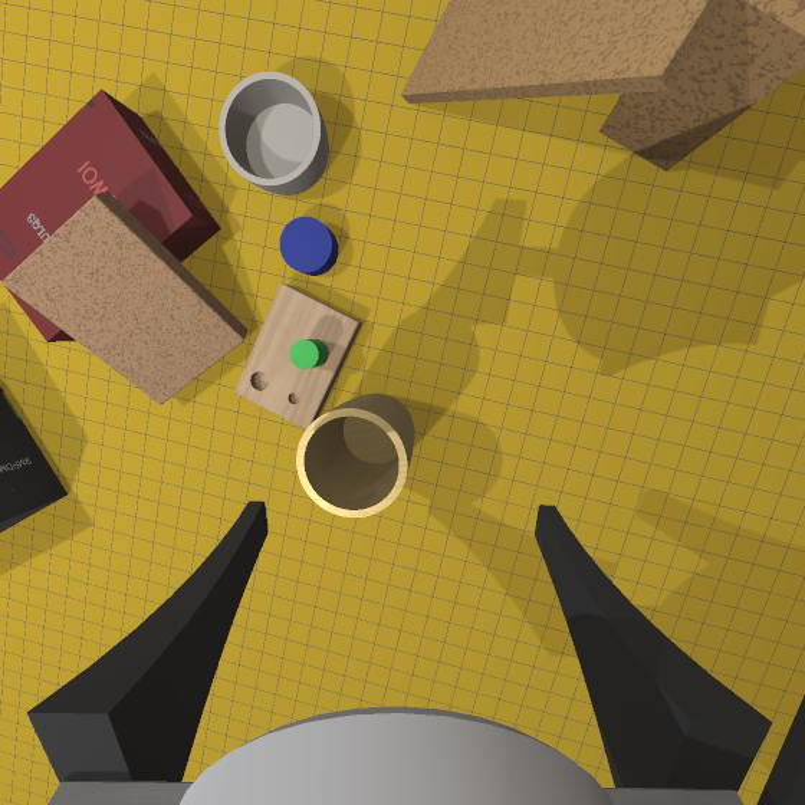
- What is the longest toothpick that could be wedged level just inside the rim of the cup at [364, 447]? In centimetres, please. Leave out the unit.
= 4
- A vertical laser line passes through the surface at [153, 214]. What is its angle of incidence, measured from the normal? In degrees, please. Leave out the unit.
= 0
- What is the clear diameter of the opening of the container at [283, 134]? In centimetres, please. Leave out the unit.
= 4
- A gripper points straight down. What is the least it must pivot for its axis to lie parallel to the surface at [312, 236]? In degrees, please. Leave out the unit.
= 90
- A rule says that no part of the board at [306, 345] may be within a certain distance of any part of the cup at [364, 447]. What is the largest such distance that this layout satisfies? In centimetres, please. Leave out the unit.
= 1
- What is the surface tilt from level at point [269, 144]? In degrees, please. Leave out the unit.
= 0
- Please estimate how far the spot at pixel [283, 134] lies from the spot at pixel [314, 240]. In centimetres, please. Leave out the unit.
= 6
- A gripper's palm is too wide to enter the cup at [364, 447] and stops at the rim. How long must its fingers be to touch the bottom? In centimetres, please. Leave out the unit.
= 6
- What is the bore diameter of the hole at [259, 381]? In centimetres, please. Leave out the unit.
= 1
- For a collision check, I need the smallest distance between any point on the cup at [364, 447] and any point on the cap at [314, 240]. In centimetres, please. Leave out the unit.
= 7
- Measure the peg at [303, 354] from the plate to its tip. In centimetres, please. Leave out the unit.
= 2
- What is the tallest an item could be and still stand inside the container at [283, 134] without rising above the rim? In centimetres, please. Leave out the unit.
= 2
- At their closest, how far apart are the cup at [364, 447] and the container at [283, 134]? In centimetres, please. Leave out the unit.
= 11
